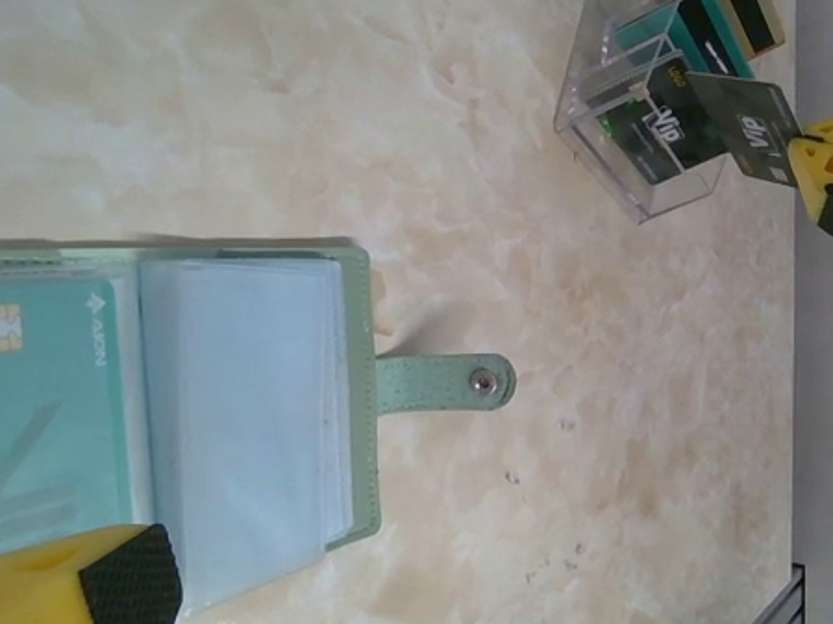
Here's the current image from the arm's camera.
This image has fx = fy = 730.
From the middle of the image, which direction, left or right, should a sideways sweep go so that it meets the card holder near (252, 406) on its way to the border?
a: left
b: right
a
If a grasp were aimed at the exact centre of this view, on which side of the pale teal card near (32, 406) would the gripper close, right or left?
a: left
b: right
b
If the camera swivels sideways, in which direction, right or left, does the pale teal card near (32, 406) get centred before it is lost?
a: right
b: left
b
